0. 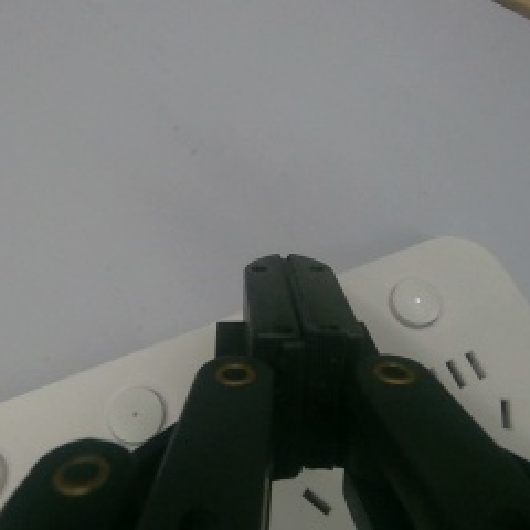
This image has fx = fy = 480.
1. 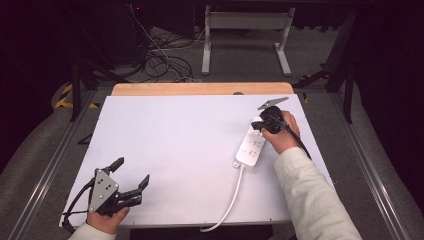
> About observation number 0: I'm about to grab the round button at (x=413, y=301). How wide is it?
Around 1.5 cm
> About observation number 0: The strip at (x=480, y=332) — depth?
Around 13.5 cm
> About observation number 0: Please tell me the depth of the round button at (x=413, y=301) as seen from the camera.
Around 13.7 cm
